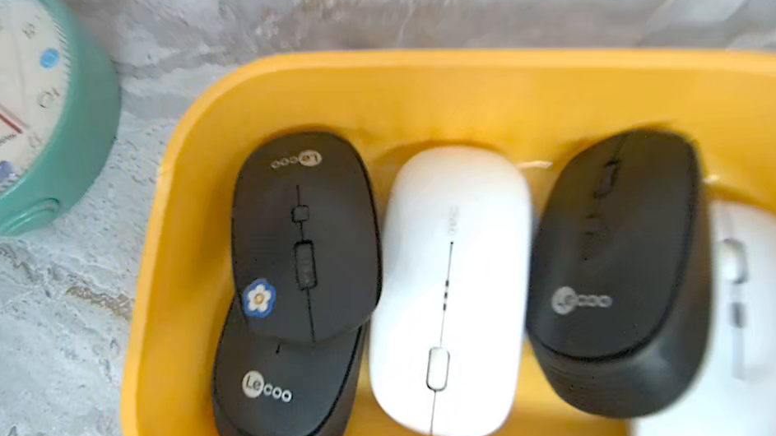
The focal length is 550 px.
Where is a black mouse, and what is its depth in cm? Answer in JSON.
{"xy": [622, 248], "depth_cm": 18.2}
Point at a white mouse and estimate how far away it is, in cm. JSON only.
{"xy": [447, 323], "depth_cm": 20.1}
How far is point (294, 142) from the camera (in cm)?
22.7
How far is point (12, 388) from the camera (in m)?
0.273
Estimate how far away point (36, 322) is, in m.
0.278
